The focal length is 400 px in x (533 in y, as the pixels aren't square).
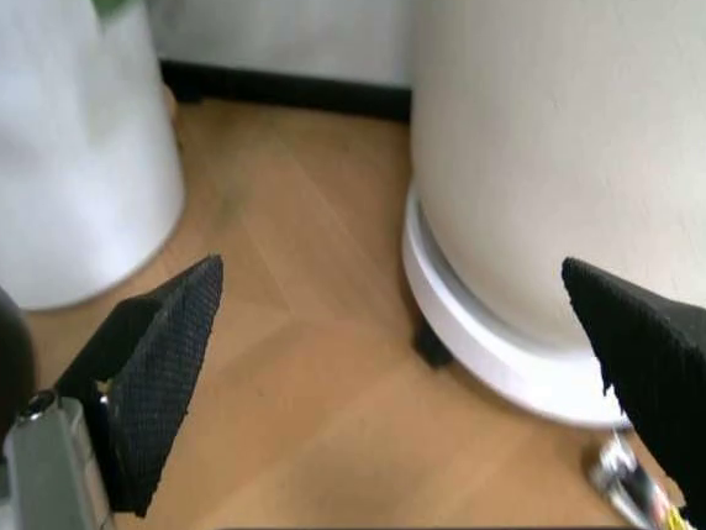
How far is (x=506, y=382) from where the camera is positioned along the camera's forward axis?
432 mm

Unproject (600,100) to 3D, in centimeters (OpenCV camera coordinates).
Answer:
(16.0, -7.9, 25.6)

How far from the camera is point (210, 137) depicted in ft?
2.886

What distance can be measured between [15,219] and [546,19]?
1.999 feet

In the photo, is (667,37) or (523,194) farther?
(523,194)

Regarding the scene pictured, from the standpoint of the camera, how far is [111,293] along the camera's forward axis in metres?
0.624

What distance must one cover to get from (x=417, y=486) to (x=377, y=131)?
0.594m

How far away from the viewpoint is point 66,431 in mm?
62

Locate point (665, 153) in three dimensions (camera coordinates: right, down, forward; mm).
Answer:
(198, -53, 251)

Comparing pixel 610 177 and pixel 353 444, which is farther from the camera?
pixel 353 444

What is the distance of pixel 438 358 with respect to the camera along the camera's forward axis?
56.2cm

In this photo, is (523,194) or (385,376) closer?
(523,194)

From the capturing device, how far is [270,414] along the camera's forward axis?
52.5 centimetres

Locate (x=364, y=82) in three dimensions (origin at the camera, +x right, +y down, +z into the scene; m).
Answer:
(0.025, -0.291, 0.847)

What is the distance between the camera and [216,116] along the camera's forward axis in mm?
928

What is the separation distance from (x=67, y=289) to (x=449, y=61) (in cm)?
57.5

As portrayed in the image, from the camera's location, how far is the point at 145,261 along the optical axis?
0.637 metres

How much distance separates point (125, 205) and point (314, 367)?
32.5 cm

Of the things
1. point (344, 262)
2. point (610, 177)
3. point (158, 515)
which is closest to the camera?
point (610, 177)

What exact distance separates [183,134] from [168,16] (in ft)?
0.646

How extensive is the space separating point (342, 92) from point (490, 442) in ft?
2.003

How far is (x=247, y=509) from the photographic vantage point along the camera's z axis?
46.3cm

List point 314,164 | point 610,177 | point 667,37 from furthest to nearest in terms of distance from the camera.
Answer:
1. point 314,164
2. point 610,177
3. point 667,37
